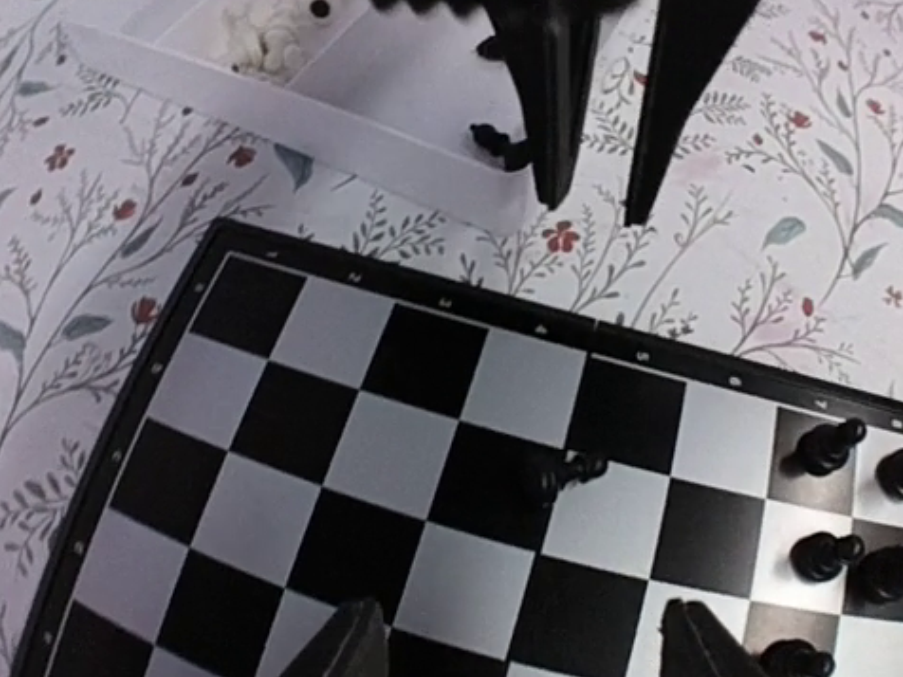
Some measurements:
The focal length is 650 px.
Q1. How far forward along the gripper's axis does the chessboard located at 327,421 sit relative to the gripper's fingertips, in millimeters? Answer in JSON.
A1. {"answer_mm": 88}

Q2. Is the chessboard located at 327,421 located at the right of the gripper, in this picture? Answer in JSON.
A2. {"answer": false}

